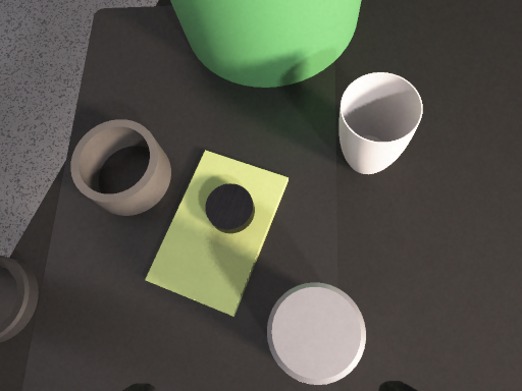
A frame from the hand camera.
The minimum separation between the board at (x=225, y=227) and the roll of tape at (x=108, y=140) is 24 millimeters.
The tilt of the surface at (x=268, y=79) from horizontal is 88°.
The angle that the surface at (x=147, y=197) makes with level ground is 90°.
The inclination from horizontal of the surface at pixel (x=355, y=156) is 85°.
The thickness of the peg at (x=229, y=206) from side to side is 50 millimeters.
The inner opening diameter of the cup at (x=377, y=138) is 68 millimeters.
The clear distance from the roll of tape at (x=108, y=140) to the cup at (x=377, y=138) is 184 millimeters.
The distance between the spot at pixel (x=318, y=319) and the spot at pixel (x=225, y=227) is 155 millimeters.
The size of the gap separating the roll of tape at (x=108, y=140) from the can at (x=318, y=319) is 182 millimeters.
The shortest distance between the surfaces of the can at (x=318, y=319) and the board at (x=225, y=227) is 43 millimeters.
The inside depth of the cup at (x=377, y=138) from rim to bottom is 101 millimeters.
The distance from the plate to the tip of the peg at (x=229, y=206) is 17 millimeters.
